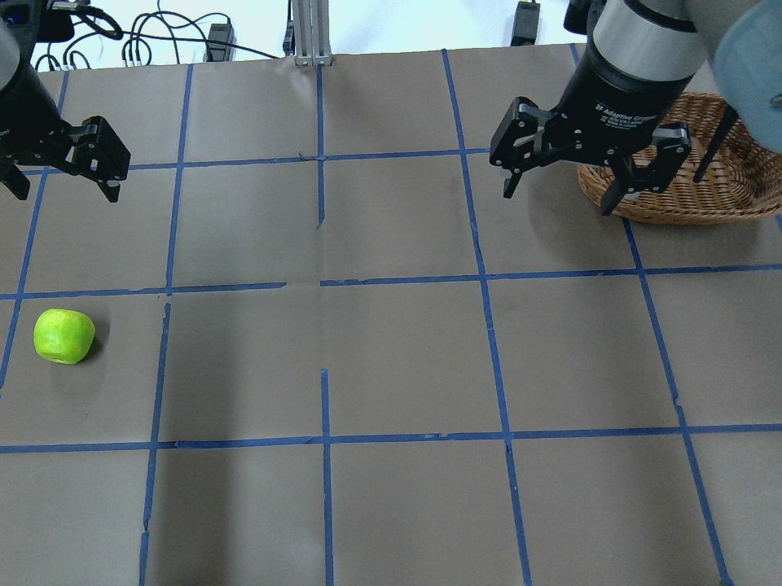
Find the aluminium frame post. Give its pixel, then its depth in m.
(311, 18), 0.971 m
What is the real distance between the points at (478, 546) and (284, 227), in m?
0.541
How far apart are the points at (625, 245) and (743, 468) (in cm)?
34.2
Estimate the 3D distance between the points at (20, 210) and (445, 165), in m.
0.730
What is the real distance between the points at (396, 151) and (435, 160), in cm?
6.9
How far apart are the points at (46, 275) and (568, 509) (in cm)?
83.7
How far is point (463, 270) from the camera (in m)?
0.878
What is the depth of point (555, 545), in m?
0.718
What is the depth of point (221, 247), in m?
0.917
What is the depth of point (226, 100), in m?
1.044
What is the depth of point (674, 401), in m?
0.782
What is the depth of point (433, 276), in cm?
87.5
